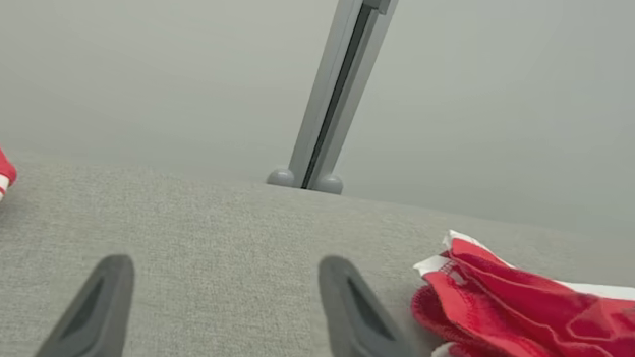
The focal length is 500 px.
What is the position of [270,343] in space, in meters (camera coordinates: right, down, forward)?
(-0.024, 0.083, 0.245)

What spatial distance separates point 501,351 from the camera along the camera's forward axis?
223mm

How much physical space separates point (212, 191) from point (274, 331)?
0.149 m

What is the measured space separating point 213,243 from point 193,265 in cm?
2.8

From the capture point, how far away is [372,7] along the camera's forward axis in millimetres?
668

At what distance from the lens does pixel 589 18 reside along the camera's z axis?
728 mm

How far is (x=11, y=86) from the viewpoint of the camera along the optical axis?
592mm

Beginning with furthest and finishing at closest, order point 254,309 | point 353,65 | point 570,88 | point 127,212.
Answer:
1. point 570,88
2. point 353,65
3. point 127,212
4. point 254,309

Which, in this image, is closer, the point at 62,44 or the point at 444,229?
the point at 444,229

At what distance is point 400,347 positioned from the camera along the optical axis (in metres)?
0.079

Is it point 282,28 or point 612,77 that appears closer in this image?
point 282,28

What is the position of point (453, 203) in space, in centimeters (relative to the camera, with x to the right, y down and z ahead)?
(21.4, 4.3, 83.7)

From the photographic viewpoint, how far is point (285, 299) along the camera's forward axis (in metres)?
0.280

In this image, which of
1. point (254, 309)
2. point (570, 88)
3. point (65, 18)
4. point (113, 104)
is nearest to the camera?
point (254, 309)

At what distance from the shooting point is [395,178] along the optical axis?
2.606 feet

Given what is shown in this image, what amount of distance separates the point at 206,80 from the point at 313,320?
17.85 inches

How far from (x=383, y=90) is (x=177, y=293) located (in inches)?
20.42

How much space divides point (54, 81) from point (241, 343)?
0.509 metres

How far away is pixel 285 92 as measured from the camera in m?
0.680

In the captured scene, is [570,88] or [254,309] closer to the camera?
[254,309]

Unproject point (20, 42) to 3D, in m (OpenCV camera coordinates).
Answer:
(-0.354, -0.166, 0.573)

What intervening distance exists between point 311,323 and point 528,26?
592 millimetres

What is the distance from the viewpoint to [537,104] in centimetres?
77.6
